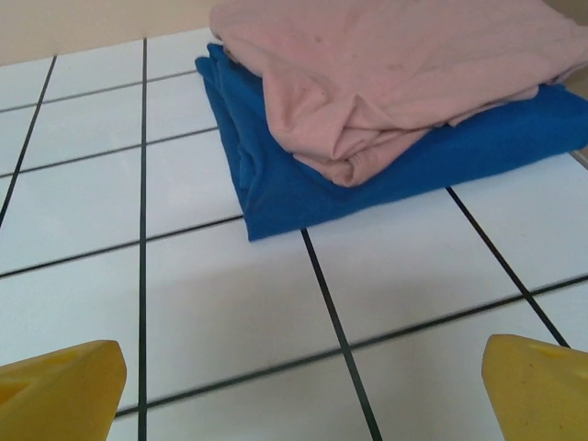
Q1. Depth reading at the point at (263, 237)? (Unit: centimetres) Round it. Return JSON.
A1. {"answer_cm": 22}

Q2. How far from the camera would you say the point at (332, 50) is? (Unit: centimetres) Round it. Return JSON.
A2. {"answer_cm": 28}

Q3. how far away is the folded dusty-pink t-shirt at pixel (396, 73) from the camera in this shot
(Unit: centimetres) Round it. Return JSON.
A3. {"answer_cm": 26}

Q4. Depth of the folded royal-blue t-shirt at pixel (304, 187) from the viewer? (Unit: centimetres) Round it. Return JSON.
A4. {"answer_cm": 22}

